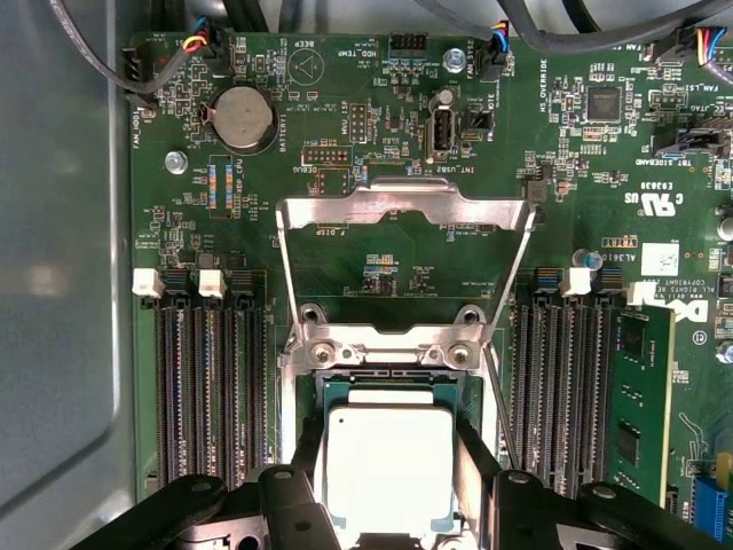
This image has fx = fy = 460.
the cpu seen at 387,464 camera range ... 15.2 cm
depth at the point at 424,244 ... 16.0 cm
the point at 479,422 camera distance ... 16.3 cm
distance from the point at 83,68 to the cpu seen at 387,464 ... 15.8 cm
proximity winner the point at 283,345 vs the point at 47,136 ... The point at 47,136
